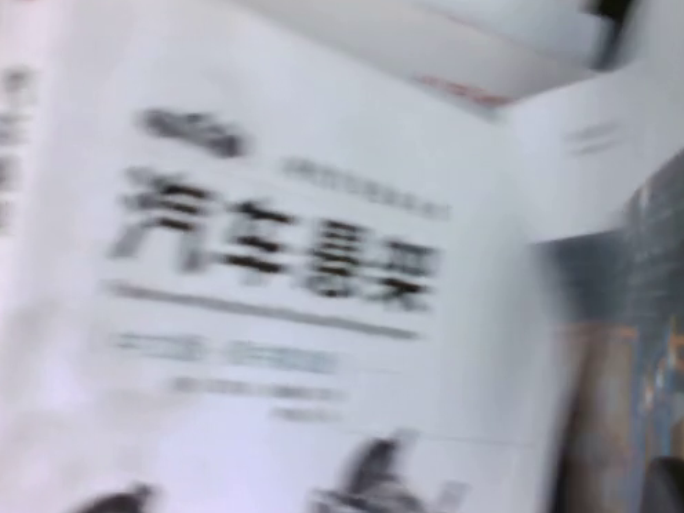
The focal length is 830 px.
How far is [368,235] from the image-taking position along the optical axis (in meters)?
0.253

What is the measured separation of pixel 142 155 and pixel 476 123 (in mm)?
118

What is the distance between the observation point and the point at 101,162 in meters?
0.200

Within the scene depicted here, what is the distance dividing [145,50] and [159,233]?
0.145 ft

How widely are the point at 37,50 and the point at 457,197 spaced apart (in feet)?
0.444

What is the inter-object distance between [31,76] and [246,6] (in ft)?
0.192

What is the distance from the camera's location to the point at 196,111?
213mm

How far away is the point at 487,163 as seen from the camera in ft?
0.912

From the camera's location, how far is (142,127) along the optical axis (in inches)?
8.06

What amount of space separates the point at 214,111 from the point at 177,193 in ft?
0.077

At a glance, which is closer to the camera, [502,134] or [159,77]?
[159,77]

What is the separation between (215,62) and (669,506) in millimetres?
159

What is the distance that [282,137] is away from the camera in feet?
0.755

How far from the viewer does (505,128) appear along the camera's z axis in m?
0.281

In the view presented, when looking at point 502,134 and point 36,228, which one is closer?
point 36,228

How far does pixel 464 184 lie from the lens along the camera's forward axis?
273 mm

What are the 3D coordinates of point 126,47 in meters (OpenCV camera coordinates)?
(-0.050, -0.049, 0.200)

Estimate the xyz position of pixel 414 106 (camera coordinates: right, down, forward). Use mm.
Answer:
(22, -46, 258)

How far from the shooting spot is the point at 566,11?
1.174ft

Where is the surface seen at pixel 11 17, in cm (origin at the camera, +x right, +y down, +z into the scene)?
(-7.1, -5.2, 18.6)
